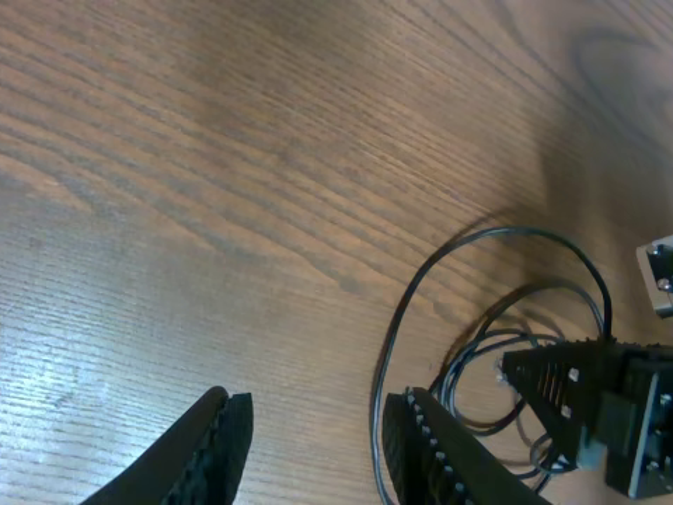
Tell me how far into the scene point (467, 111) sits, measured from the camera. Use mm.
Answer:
342
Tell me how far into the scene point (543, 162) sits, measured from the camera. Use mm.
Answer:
374
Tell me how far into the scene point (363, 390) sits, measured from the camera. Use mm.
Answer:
331
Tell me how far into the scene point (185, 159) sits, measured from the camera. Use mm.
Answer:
269
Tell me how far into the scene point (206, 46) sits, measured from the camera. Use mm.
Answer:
267
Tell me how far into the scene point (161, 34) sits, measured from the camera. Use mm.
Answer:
257
